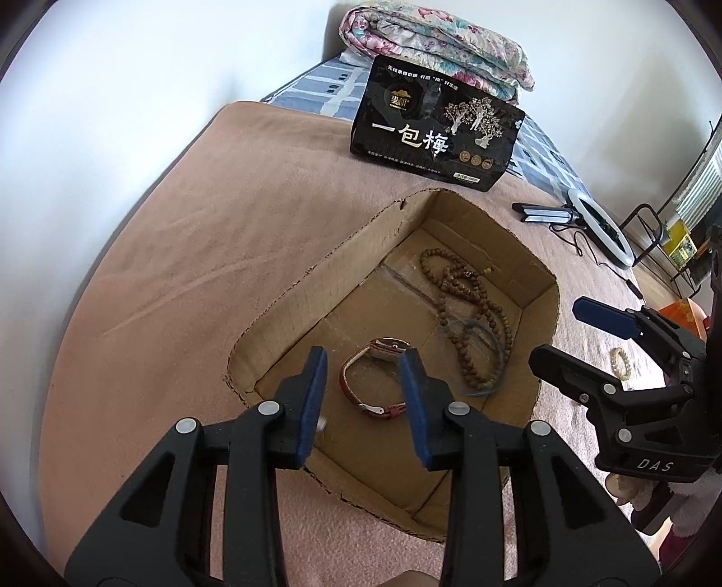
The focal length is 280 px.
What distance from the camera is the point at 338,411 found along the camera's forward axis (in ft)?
0.598

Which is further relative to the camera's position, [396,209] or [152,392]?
[396,209]

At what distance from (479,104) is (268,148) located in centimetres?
29.8

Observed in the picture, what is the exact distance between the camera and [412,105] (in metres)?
0.304

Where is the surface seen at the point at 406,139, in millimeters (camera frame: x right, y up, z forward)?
(59, 194, 334)

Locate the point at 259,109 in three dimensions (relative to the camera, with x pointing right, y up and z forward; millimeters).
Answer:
(-174, 296, 379)

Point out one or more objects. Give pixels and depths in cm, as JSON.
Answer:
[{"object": "bed", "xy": [190, 235], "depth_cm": 23.6}, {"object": "watch", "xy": [377, 382], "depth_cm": 20.0}]

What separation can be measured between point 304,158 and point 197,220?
6.57 inches

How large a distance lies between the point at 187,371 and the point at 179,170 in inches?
10.34

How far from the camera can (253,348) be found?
0.154m

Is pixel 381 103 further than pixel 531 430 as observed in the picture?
Yes

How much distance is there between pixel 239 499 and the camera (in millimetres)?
41

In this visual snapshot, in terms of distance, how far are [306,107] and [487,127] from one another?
0.356 meters

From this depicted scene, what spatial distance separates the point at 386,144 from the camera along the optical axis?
0.340m

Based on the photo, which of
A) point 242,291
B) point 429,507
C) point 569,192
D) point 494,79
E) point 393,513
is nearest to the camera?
point 393,513

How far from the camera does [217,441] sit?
0.204 feet

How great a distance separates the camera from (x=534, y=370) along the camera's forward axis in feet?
0.395

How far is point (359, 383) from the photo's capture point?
0.196 m
